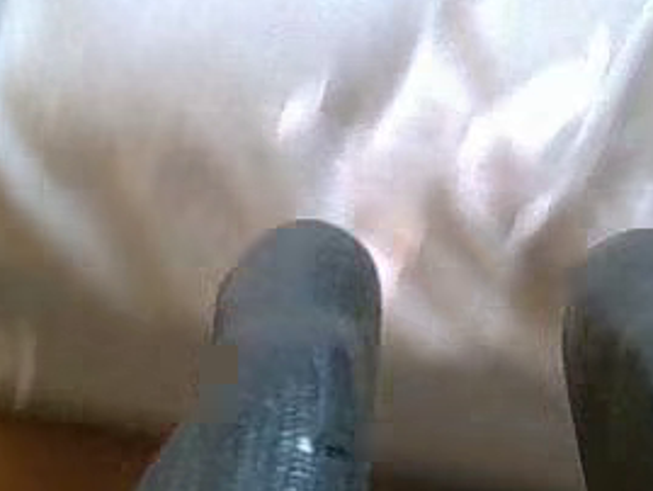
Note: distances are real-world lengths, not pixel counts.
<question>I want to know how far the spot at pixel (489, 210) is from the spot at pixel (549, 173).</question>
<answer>Approximately 24 millimeters.</answer>
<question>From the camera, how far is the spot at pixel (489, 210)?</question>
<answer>The spot at pixel (489, 210) sits about 323 millimeters away.</answer>
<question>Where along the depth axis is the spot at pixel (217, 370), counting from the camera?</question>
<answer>It's roughly 75 millimeters from the lens.</answer>
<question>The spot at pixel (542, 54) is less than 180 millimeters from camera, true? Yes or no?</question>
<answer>No</answer>
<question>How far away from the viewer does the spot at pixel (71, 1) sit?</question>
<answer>The camera is 358 millimeters from the spot at pixel (71, 1).</answer>
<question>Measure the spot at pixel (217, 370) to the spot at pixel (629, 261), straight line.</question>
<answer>41 millimeters</answer>
